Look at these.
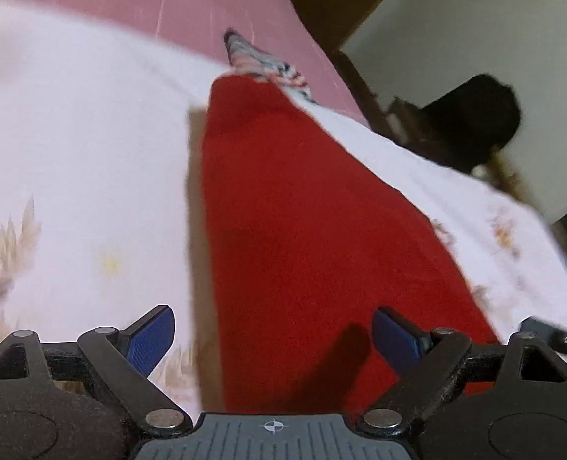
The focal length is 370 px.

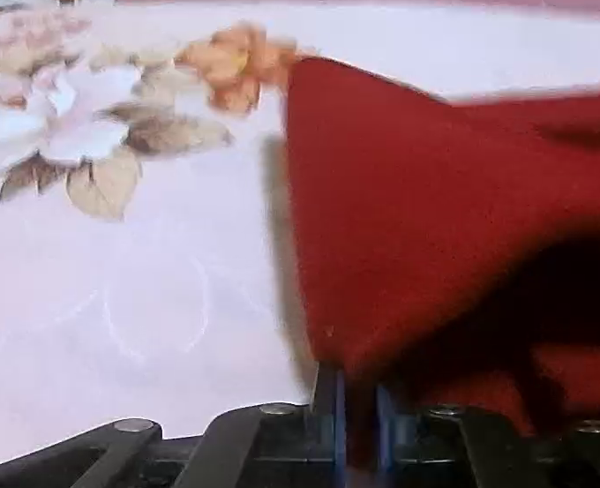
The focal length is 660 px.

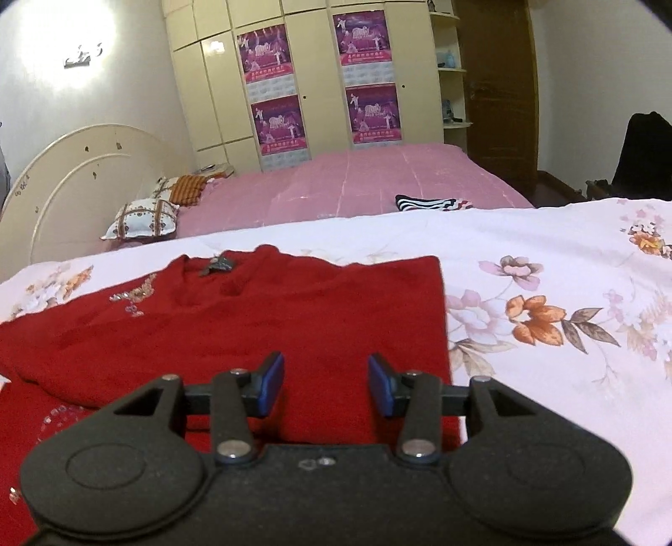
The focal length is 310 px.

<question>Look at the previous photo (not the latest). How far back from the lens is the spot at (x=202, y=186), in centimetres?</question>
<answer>24.1 centimeters</answer>
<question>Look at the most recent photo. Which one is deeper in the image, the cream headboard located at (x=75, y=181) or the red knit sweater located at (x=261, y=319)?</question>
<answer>The cream headboard</answer>
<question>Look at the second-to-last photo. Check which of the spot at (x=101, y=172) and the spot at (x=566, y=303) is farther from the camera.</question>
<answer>The spot at (x=101, y=172)</answer>
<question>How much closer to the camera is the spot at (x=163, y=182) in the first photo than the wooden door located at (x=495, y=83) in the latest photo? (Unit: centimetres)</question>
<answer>192.4 centimeters</answer>
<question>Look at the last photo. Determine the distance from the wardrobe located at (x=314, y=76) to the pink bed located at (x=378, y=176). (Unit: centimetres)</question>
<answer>139.0 centimeters</answer>
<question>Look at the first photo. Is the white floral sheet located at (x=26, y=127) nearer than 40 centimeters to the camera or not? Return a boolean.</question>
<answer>True</answer>
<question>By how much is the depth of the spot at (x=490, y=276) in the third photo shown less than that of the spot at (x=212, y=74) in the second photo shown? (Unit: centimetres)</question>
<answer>6.3 centimeters</answer>
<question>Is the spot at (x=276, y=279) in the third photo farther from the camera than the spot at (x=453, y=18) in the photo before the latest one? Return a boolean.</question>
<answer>False</answer>
